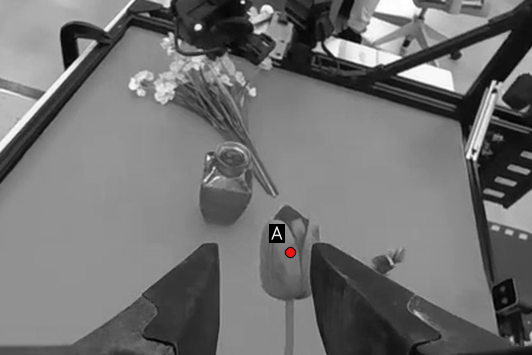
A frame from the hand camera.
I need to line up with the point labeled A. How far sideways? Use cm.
right 2.0

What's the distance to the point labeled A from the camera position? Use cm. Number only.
19.8

